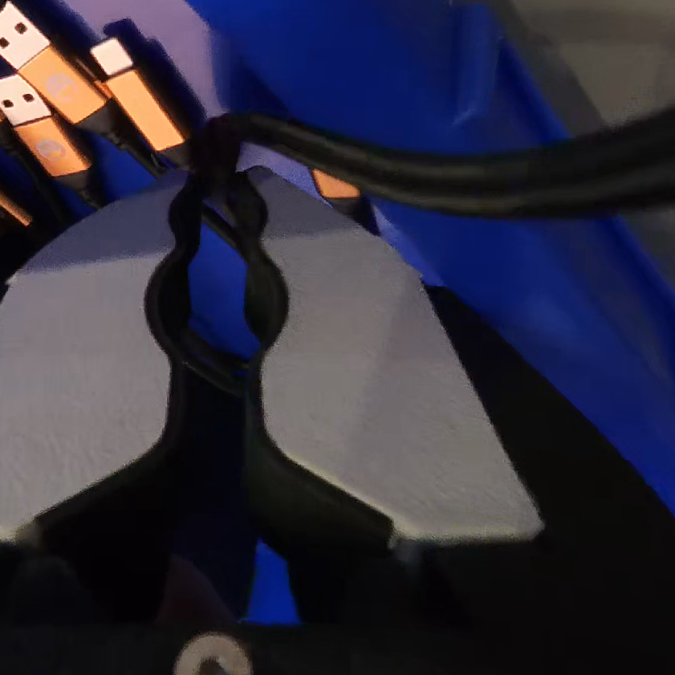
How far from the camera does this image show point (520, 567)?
69 millimetres

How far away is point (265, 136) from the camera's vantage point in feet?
0.335

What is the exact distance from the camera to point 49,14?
0.395 feet

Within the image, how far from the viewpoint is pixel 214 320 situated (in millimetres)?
218

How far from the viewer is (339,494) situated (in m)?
0.071

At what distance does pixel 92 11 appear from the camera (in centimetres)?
11.9

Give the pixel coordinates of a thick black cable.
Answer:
(615, 167)

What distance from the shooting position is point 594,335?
109mm
